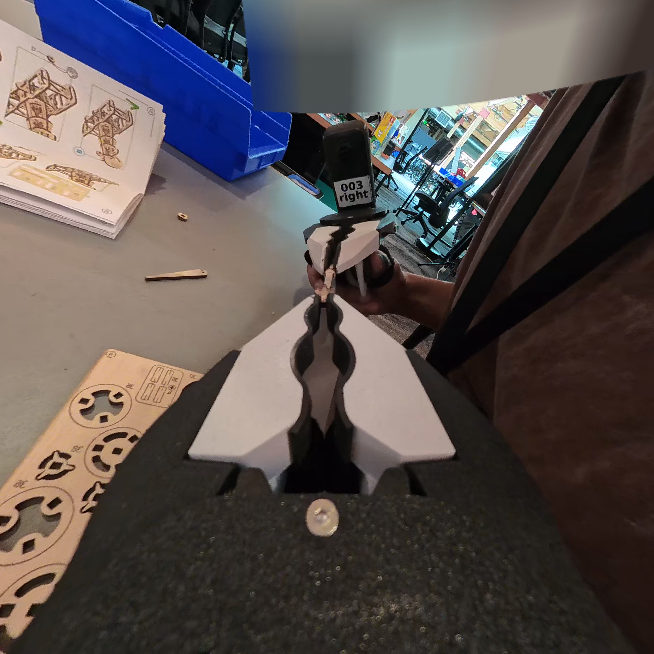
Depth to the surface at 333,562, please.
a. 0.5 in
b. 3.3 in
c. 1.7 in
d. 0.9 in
c.
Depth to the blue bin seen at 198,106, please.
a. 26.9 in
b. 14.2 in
b.
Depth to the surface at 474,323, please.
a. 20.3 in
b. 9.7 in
b.
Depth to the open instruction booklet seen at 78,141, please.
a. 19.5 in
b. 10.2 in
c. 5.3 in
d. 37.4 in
b.
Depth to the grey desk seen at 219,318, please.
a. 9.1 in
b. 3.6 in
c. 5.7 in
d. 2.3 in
a.
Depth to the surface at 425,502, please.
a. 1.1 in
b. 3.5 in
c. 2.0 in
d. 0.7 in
c.
